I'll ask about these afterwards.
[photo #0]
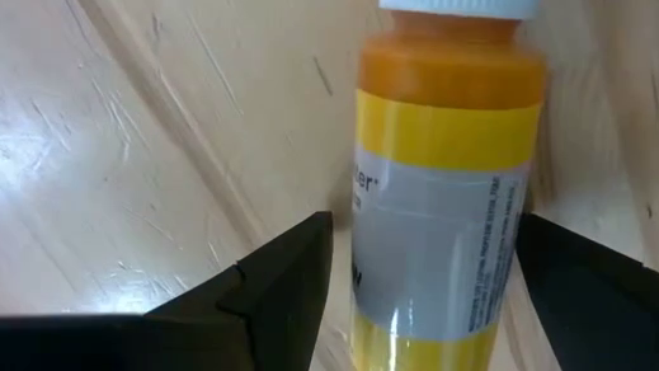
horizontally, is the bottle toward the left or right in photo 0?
right
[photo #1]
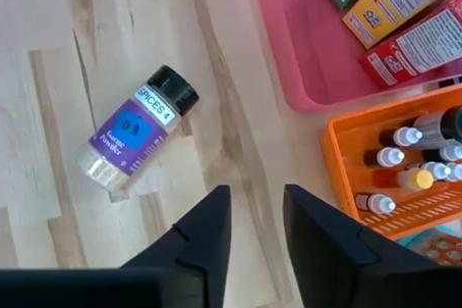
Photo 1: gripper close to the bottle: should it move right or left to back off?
right
